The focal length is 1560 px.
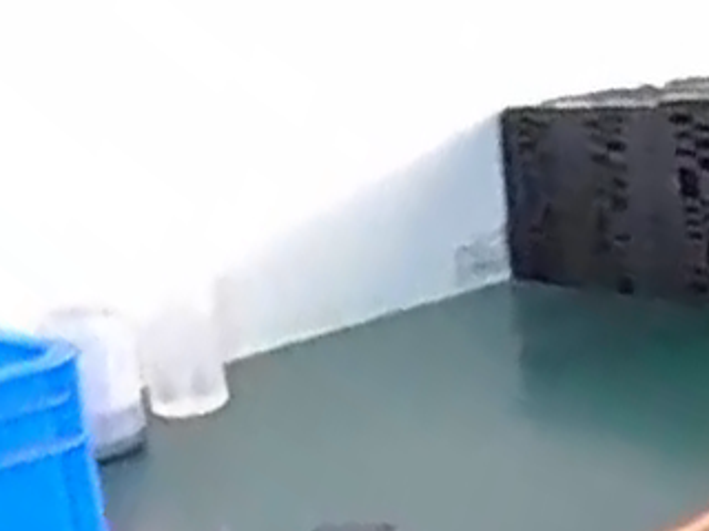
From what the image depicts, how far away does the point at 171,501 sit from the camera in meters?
1.14

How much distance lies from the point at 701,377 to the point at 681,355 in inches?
1.10

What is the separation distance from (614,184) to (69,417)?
2.546ft

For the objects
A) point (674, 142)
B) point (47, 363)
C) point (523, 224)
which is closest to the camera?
point (47, 363)

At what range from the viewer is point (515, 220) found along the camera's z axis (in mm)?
1509

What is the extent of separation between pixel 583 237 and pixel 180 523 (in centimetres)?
51.4

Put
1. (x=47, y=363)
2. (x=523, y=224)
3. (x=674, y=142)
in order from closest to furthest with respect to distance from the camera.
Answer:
(x=47, y=363) → (x=674, y=142) → (x=523, y=224)

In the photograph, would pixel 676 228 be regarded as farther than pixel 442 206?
No

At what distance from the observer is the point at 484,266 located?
5.166 feet

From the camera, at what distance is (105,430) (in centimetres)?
109.6

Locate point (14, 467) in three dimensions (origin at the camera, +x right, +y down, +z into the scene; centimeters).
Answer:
(-15.3, 9.1, 70.1)

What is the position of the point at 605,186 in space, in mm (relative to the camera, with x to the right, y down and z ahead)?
(226, -70, 1400)

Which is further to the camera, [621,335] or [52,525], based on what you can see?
[621,335]

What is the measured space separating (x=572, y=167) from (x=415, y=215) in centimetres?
28.0

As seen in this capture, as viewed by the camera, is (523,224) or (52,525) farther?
(523,224)

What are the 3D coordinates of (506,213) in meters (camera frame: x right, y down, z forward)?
(0.148, -0.050, 1.520)

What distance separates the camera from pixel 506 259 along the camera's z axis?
154.0 centimetres

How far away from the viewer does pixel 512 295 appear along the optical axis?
4.885 ft

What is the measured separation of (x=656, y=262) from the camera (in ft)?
4.50

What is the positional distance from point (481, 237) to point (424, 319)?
0.513ft

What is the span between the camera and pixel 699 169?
4.255 feet

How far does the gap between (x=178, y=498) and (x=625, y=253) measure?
49.5 centimetres

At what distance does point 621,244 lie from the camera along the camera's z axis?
1.41 metres
